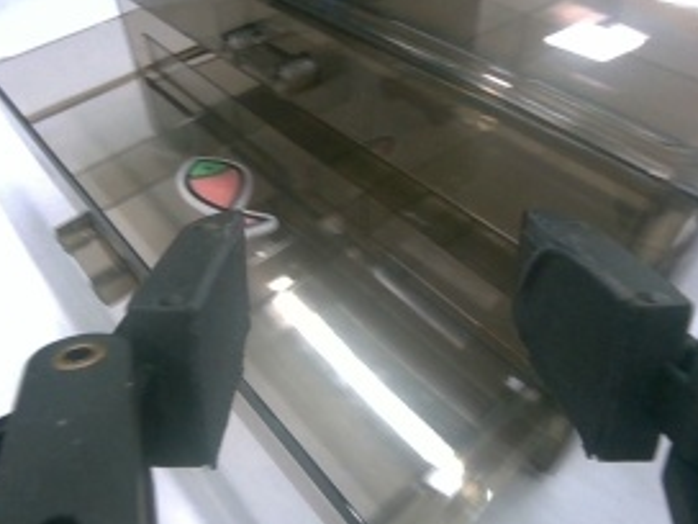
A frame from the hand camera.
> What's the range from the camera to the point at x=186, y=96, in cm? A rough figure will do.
About 23 cm.
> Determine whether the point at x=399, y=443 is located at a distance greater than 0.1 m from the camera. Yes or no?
Yes.
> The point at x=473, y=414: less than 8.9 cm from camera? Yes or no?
No.
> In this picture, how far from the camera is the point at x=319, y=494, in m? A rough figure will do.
About 0.09 m.
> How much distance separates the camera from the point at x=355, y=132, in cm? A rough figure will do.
About 15 cm.
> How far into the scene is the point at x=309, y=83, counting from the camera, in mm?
About 150 mm.
